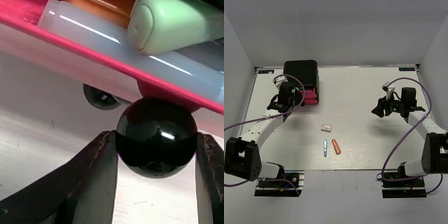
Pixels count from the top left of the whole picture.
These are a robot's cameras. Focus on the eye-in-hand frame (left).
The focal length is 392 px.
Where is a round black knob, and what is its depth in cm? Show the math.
Location: (155, 136)
Edges: (150, 175), (162, 99)
Size in the image = √((162 - 150)² + (175 - 99)²) = 77 px
Actual size ≈ 2.8 cm
Depth = focal length × actual size / size in the image = 392 × 2.8 / 77 = 14.3 cm
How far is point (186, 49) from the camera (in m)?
0.16
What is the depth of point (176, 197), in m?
0.31
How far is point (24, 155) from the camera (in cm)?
26.9
